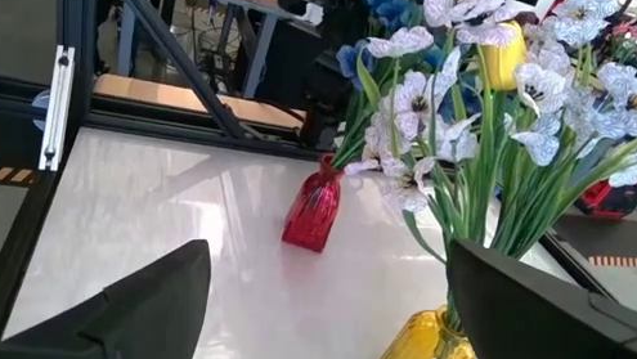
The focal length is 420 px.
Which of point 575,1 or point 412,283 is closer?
point 575,1

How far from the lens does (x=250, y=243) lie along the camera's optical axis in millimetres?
480

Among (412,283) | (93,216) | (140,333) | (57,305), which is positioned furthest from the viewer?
(412,283)

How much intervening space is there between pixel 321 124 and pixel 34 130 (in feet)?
1.337

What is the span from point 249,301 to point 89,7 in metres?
0.388

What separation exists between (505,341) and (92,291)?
36.8 centimetres

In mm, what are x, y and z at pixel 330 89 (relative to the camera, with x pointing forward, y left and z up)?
(606, -15, 129)

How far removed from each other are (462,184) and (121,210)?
1.175 feet

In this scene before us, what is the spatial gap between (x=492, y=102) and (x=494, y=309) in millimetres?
194

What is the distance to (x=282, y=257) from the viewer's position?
0.480 m

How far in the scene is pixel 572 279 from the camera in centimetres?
66.2

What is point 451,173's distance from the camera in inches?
10.83

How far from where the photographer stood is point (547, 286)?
0.080 metres

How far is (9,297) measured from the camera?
0.325 meters

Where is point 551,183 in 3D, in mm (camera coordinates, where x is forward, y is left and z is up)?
(285, -152, -3)

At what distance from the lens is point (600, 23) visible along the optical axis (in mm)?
273

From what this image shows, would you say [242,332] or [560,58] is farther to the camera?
[242,332]

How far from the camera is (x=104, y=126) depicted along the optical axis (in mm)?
567

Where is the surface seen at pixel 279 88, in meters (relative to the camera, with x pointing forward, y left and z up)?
(2.106, 0.198, 0.458)

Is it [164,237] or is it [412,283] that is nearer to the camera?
[164,237]

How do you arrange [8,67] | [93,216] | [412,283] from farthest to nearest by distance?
[8,67] > [412,283] > [93,216]

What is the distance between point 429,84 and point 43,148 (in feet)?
1.464

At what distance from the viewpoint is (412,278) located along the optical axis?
0.531 meters
